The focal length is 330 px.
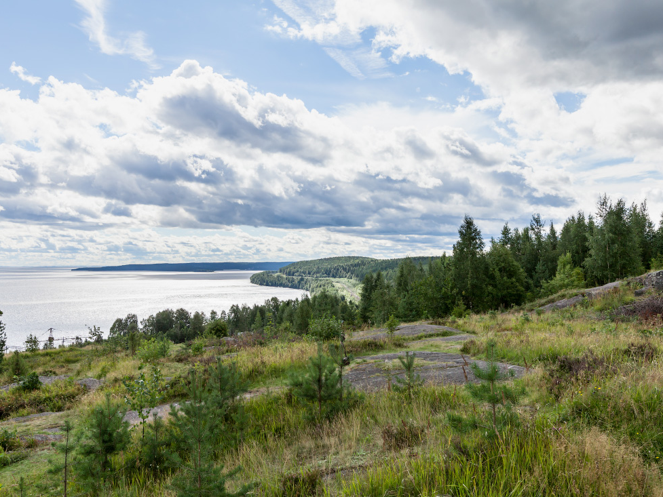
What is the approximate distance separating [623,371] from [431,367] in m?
4.19

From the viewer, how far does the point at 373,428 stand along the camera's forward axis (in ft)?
17.5

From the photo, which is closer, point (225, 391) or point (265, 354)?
point (225, 391)

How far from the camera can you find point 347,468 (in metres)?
4.11

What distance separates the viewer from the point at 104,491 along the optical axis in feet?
15.6

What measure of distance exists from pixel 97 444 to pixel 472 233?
46524 millimetres

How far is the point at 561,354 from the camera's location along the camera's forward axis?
814 centimetres

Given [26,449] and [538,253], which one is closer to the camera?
[26,449]

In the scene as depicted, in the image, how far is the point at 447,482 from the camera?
3248mm

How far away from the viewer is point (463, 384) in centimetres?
698

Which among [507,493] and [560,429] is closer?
[507,493]

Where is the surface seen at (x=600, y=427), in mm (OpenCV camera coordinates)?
(3349, 2240, 4082)

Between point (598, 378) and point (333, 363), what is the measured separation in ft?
14.7

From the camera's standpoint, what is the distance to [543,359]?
839 cm

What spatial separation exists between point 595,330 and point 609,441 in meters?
9.88

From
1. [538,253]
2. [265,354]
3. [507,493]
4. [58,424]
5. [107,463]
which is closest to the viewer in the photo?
[507,493]

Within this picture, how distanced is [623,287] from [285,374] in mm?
22154

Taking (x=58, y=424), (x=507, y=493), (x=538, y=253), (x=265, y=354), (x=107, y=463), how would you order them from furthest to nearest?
1. (x=538, y=253)
2. (x=265, y=354)
3. (x=58, y=424)
4. (x=107, y=463)
5. (x=507, y=493)

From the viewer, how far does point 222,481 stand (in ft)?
10.6

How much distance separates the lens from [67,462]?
191 inches

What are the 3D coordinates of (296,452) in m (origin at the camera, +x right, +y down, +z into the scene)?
(-0.52, 3.02, 4.86)

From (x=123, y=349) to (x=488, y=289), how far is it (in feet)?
147

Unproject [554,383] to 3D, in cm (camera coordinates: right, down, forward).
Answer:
(387, 236, 570)
